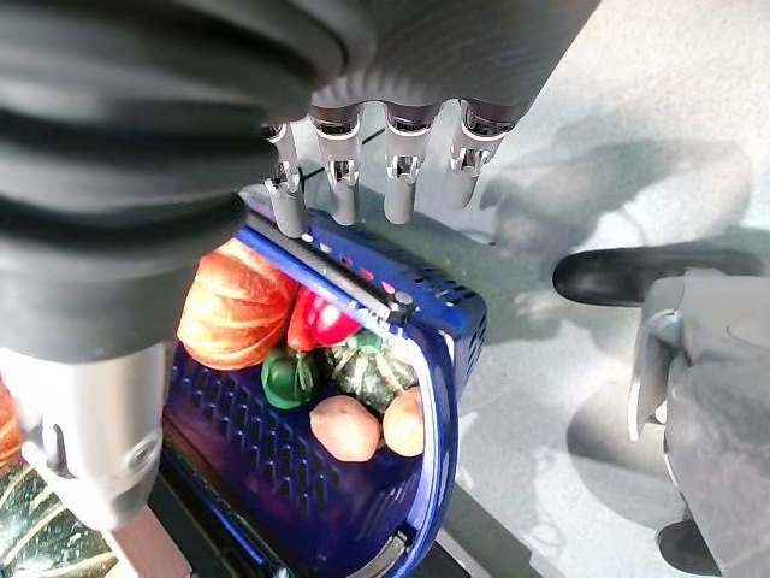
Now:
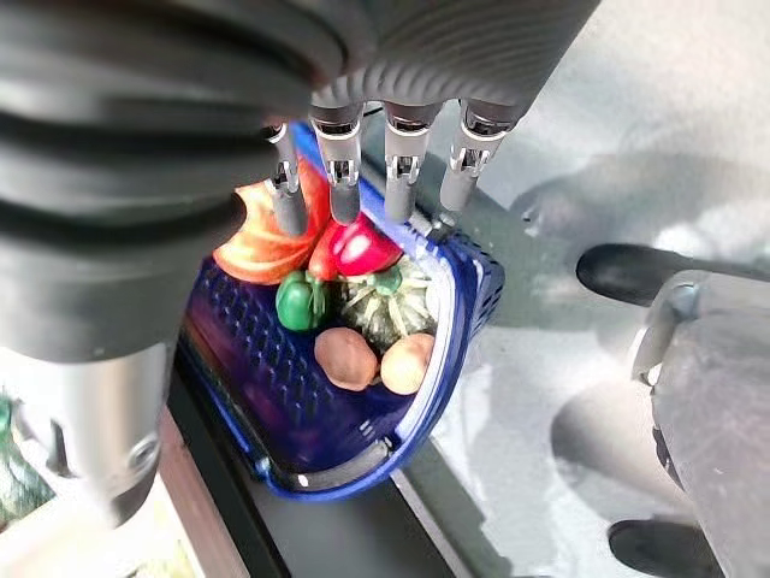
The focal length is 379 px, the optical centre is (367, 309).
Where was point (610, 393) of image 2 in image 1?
[620, 397]
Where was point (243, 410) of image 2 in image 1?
[248, 521]
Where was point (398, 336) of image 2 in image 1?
[394, 393]
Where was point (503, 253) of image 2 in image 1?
[478, 279]
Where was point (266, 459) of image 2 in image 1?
[283, 569]
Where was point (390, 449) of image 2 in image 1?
[406, 544]
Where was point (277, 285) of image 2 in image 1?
[260, 365]
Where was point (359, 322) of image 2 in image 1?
[351, 386]
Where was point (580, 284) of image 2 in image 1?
[561, 297]
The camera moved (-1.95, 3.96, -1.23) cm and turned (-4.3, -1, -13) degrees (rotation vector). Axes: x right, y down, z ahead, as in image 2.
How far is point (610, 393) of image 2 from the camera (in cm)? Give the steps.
In image 1: (620, 397)
Lens distortion: small
With the camera's turn undone = (620, 397) rotated by (4.3, 1, 13) degrees = (601, 423)
Parallax in y = 423 − 393 = 30 px
Pixels from centre = 423 − 309 = 114 px
Depth = (focal length × move down − pixels from centre × move ahead) ÷ parallax = (379 × 3.96 − 114 × (-1.23)) ÷ 30 = (1500.84 − (-140.22)) ÷ 30 = 1641.06 ÷ 30 = 54.7 cm
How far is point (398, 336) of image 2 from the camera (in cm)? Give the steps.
In image 1: (394, 393)
Lens distortion: small
With the camera's turn undone = (394, 393) rotated by (4.3, 1, 13) degrees = (384, 368)
Parallax in y = 368 − 336 = 32 px
Pixels from centre = 368 − 309 = 59 px
Depth = (focal length × move down − pixels from centre × move ahead) ÷ parallax = (379 × 3.96 − 59 × (-1.23)) ÷ 32 = (1500.84 − (-72.57)) ÷ 32 = 1573.41 ÷ 32 = 49.2 cm
